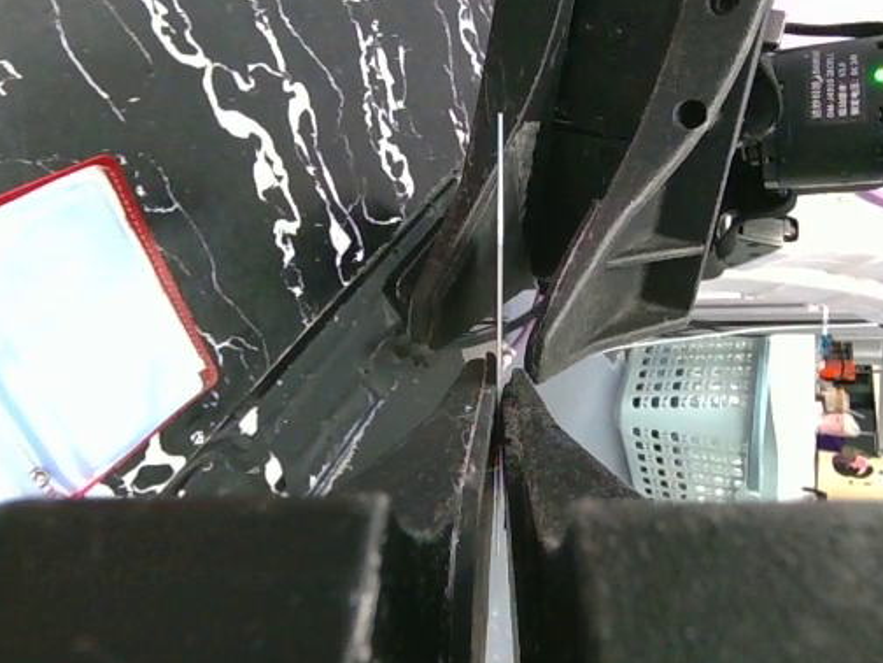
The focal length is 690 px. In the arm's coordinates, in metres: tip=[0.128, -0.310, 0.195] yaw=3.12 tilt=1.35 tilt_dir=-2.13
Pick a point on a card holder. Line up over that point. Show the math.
Card holder: pixel (84, 351)
Where the gripper would land: (7, 377)
Gap right in the picture ≈ 0.025 m
Gap up in the picture ≈ 0.010 m
Picture right, in the arm's axes = (cos(yaw), sin(yaw)) = (cos(3.12), sin(3.12)) = (-1.000, 0.022)
Picture up, in the arm's axes = (-sin(yaw), cos(yaw)) = (-0.022, -1.000)
Move = gap right × picture right + gap up × picture up = 0.025 × (-1.000, 0.022) + 0.010 × (-0.022, -1.000) = (-0.025, -0.009) m
New position = tip + move = (0.128, -0.310) + (-0.025, -0.009) = (0.103, -0.319) m
Distance to move = √((-0.025)² + (-0.009)²) = 0.027 m
Lined up to begin with (within 0.02 m)? 0.027 ≥ 0.02, so no
